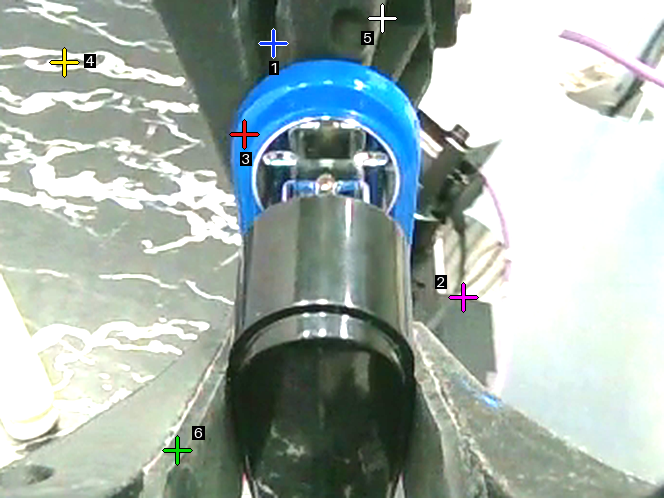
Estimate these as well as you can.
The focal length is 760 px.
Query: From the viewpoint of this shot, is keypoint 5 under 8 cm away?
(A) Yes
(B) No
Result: (B)
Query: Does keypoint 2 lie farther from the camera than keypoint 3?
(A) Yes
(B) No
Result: (A)
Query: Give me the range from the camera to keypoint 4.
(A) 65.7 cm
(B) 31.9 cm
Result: (A)
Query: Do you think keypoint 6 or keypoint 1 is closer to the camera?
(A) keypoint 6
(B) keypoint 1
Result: (A)
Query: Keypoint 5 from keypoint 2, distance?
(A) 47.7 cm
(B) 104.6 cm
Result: (A)
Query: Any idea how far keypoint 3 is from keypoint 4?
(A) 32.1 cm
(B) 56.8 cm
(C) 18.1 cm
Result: (B)
